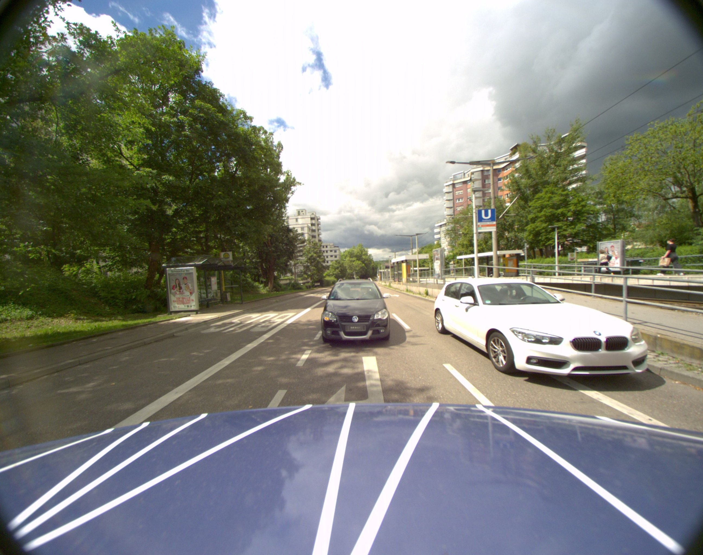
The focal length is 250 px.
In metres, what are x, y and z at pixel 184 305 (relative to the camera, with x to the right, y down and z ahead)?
(-7.80, 1.17, 11.43)

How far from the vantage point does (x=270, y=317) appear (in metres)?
11.2

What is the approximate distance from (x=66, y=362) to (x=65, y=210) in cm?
325

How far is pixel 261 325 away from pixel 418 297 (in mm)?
11569

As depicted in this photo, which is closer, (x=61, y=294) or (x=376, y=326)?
(x=376, y=326)

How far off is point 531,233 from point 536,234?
4373 millimetres

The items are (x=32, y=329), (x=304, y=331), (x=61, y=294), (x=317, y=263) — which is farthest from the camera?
(x=317, y=263)

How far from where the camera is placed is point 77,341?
6979mm

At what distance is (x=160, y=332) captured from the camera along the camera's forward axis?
815 cm

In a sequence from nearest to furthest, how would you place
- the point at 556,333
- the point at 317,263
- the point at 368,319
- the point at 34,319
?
the point at 556,333
the point at 368,319
the point at 34,319
the point at 317,263

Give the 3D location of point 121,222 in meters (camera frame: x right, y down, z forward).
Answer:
(-7.20, -1.79, 7.68)

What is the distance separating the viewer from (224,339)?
733 cm

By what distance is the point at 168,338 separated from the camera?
7.29 m

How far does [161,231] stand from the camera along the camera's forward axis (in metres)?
13.0

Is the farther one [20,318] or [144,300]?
[144,300]

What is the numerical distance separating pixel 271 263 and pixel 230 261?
44.5 feet

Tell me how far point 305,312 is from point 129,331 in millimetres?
6613

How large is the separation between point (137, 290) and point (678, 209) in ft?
167

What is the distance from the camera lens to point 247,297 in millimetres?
22983

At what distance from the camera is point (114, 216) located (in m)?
7.47

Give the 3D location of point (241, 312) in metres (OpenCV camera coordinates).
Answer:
(-5.46, 1.61, 12.14)

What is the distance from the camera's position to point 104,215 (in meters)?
7.11
